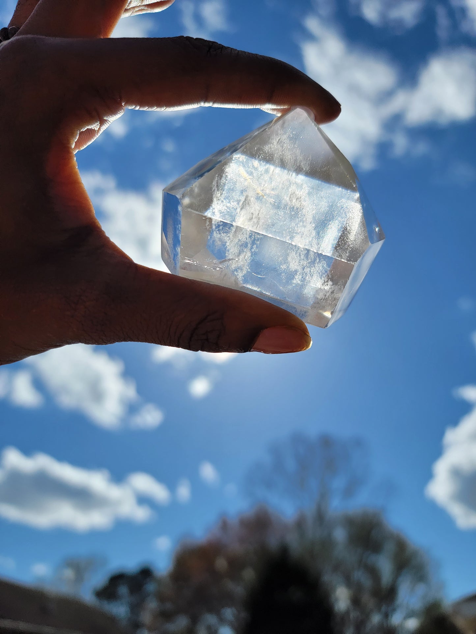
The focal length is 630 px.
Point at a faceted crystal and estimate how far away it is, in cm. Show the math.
Position in the image: (274, 220)
Endpoints: (164, 190), (379, 248)
Size in pixels = √((379 − 164)² + (248 − 190)²) = 223 px
Physical size ≈ 5.6 cm
Distance from the camera = focal length × physical size / size in pixels = 630 × 5.6 / 223 = 15.8 cm
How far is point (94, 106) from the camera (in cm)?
14.9
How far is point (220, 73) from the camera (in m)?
0.158
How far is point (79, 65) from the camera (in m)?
0.147
